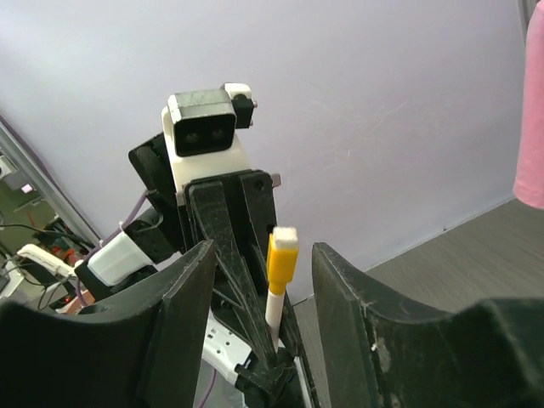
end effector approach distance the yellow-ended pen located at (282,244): 0.5 cm
